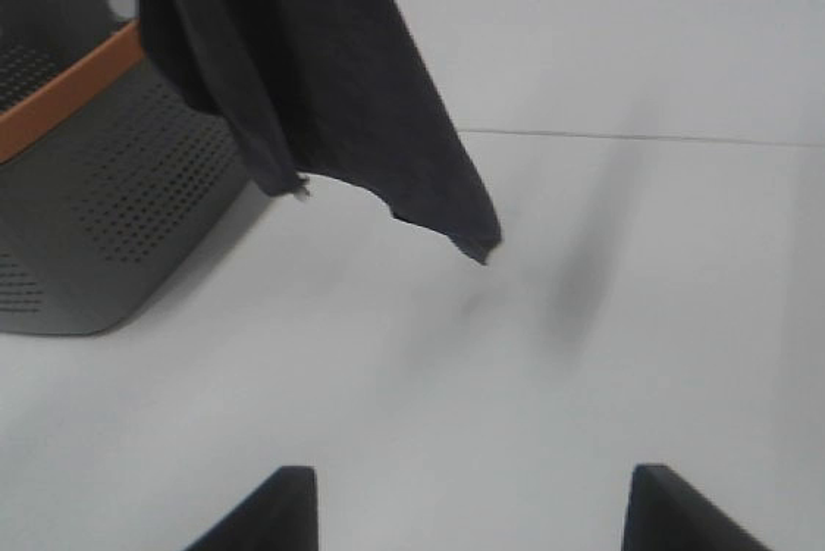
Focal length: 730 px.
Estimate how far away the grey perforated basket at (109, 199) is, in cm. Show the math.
True span ≈ 14.8 cm
Opposite edges: (43, 133), (156, 286)
Apparent span = √((156 - 43)² + (286 - 133)²) = 190 px
Depth = focal length · true span / apparent span = 730 · 14.8 / 190 = 56.9 cm
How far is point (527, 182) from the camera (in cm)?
64.0
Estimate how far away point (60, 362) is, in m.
0.583
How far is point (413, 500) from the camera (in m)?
0.440
